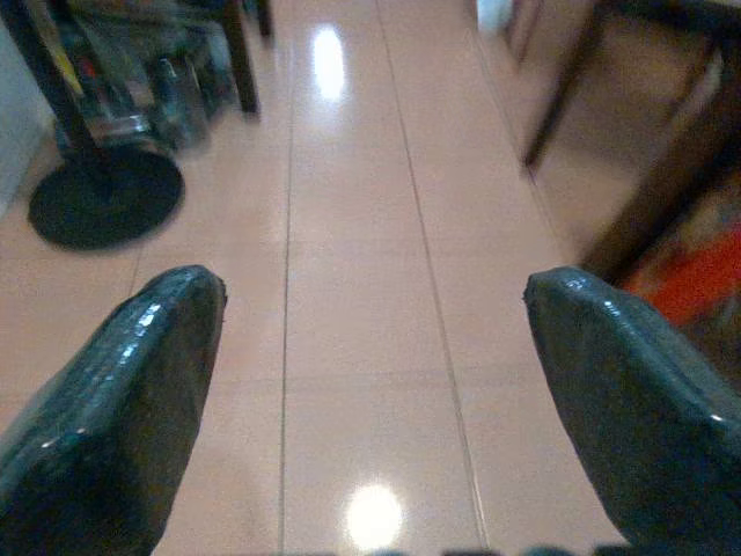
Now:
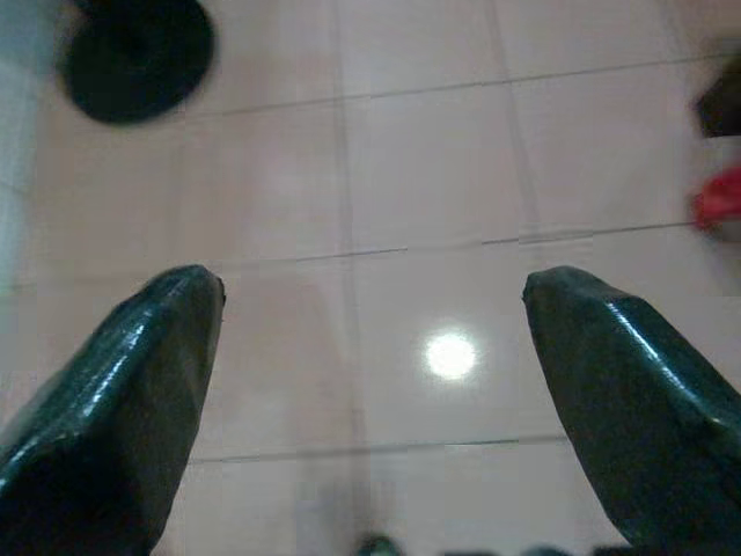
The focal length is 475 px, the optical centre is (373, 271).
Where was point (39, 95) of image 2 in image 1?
[5, 218]
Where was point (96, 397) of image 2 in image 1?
on the gripper
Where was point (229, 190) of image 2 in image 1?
hidden
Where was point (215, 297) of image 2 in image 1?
on the gripper
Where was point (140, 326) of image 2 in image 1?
on the gripper
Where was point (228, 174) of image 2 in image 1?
hidden
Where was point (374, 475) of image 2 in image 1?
out of view
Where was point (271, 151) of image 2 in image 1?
hidden
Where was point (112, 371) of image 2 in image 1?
on the gripper
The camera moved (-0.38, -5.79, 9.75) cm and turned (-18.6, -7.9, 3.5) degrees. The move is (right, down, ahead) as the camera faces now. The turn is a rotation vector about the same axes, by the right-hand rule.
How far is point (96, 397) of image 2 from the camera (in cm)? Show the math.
Match in image 1: it moves with the camera, so can't triangulate
Estimated depth ≈ 5.8 cm
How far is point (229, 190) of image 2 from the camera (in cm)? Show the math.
Match in image 1: hidden, so can't triangulate
Estimated depth ≈ 86.1 cm
